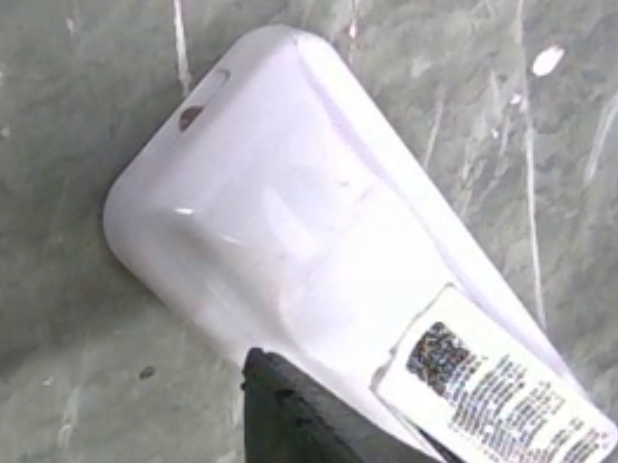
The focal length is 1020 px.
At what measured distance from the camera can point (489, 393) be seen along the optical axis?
0.202 meters

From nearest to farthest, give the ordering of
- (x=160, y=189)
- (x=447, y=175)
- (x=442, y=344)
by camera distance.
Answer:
(x=160, y=189), (x=442, y=344), (x=447, y=175)

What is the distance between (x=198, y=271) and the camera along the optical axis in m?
0.162

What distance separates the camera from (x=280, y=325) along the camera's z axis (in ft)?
0.568

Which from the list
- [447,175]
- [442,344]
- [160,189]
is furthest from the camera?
[447,175]

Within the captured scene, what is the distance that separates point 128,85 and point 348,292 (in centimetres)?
5.1

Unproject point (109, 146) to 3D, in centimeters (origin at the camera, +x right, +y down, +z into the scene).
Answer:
(-3.3, -1.4, 16.7)

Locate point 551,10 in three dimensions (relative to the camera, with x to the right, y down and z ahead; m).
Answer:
(0.047, -0.044, 0.220)

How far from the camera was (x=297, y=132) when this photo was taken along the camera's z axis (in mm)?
165

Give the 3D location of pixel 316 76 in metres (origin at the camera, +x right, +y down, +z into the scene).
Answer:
(0.000, -0.025, 0.166)

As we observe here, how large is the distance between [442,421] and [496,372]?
0.046ft

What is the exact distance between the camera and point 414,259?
186 mm

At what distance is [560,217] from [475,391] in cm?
5.7

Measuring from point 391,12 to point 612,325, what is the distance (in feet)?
0.356

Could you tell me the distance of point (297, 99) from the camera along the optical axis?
6.47 inches

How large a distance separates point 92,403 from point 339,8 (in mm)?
84

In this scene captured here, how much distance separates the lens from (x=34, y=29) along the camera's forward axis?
0.503ft

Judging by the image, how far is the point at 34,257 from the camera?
6.46 inches

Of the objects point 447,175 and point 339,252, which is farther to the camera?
point 447,175

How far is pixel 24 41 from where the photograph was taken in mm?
153

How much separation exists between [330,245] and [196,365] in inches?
1.48
